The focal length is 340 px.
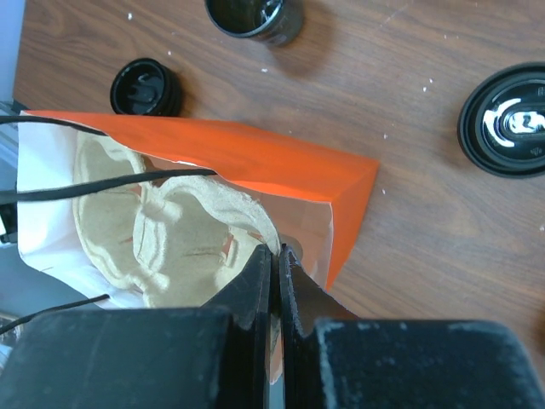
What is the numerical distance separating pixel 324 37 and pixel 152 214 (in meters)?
0.312

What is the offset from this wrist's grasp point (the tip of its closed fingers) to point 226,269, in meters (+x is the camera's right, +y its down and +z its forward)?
(-0.030, 0.018, 0.051)

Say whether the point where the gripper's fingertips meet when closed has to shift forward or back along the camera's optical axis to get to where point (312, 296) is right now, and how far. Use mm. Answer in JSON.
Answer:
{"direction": "back", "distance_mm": 63}

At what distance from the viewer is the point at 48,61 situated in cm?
56.2

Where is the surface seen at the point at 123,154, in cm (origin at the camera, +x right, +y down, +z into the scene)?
(-9.9, -3.5, 21.3)

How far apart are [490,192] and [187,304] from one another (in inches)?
13.14

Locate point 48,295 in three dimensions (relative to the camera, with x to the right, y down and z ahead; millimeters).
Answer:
(-470, 174, 673)

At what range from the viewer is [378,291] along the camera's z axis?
0.427 meters

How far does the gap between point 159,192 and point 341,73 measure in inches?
11.40

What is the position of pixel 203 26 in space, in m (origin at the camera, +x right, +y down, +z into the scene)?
(-0.101, -0.245, 0.445)

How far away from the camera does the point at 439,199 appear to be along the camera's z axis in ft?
1.247

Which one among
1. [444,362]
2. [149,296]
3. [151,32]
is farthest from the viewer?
[151,32]

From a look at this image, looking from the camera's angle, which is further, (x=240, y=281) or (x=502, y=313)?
(x=502, y=313)

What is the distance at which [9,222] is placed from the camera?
0.429 metres

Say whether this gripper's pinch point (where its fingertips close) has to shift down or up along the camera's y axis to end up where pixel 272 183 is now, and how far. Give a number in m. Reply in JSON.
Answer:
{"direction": "up", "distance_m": 0.031}

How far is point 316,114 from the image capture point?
0.413m

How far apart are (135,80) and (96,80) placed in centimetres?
11.4

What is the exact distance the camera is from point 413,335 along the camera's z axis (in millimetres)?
32

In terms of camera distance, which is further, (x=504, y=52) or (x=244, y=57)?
(x=244, y=57)

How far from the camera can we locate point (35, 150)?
0.742ft

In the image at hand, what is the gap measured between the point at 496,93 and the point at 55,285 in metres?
0.772

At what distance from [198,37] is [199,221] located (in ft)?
1.171

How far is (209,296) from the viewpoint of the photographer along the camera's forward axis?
8.04 inches

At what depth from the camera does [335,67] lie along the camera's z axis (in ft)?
1.293

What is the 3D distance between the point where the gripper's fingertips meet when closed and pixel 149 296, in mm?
100

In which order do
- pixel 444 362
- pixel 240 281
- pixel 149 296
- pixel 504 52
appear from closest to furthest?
1. pixel 444 362
2. pixel 240 281
3. pixel 149 296
4. pixel 504 52

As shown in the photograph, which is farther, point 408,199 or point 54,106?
point 54,106
